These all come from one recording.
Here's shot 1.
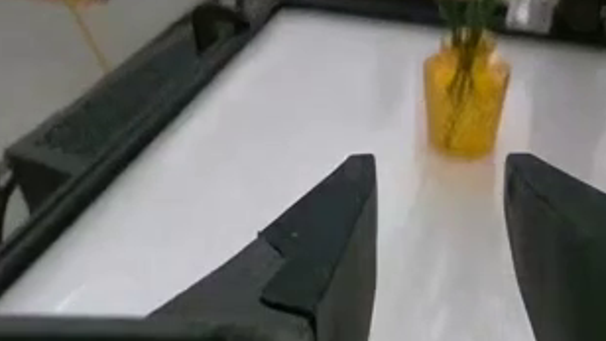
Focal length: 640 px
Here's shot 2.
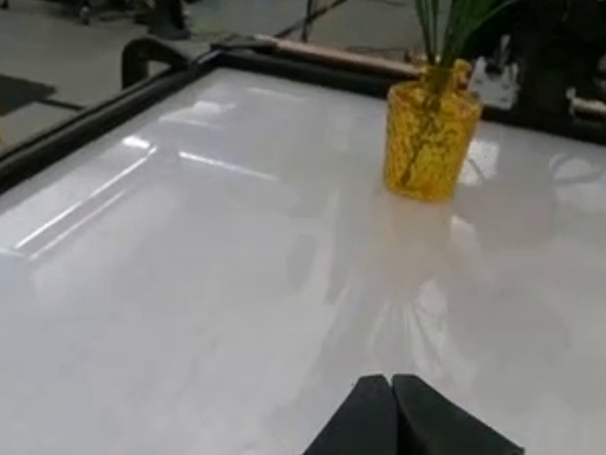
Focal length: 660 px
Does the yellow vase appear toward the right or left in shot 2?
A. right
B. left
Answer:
A. right
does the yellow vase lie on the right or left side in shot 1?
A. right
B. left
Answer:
A. right
